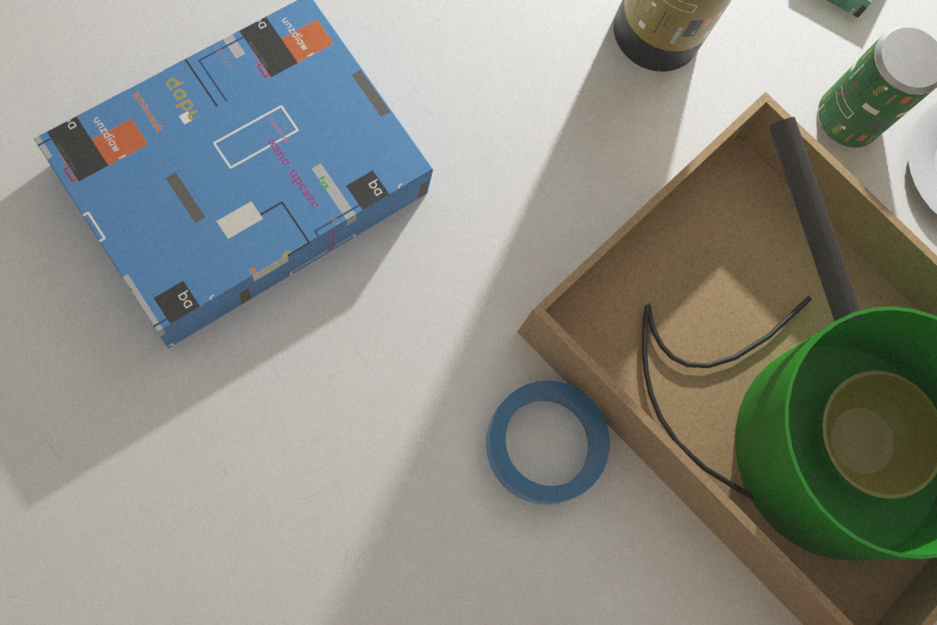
The bowl seen at 880,435 appears at a camera distance of 95.2 cm.
From the look of it, pixel 644,304 is 96.5 cm from the camera.
The photo places pixel 793,216 at a depth of 100.7 cm.
The pot seen at 815,380 lies at a distance from the bowl seen at 880,435 of about 7.3 cm.
